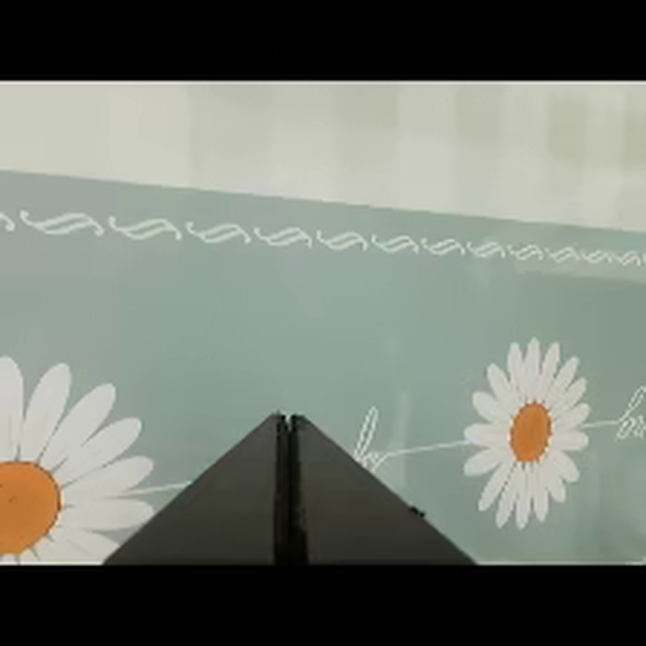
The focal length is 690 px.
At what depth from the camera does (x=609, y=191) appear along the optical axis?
18.31 inches

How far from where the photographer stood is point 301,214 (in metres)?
0.34

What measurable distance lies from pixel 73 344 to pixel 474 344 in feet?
0.76

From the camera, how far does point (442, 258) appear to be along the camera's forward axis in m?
0.39

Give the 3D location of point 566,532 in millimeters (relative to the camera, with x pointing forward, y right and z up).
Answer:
(468, 180, -134)

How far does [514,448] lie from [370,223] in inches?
7.02

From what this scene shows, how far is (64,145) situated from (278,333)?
0.13 metres

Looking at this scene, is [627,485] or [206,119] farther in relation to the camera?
[627,485]

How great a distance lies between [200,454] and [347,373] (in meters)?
0.09

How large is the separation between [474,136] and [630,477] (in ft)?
0.92

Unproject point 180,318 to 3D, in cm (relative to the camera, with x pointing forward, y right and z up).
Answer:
(31.0, -5.4, 0.7)

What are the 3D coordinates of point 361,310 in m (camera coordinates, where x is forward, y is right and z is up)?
(0.364, 0.032, 0.013)

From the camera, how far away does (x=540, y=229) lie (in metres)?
0.43

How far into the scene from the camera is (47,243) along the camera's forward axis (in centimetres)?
27.7

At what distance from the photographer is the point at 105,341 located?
0.961 ft

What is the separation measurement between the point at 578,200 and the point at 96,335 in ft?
1.05

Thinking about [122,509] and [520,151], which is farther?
[520,151]

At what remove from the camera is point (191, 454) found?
0.32m

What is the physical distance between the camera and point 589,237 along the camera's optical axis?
1.503 ft

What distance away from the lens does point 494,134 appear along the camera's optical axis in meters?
0.40
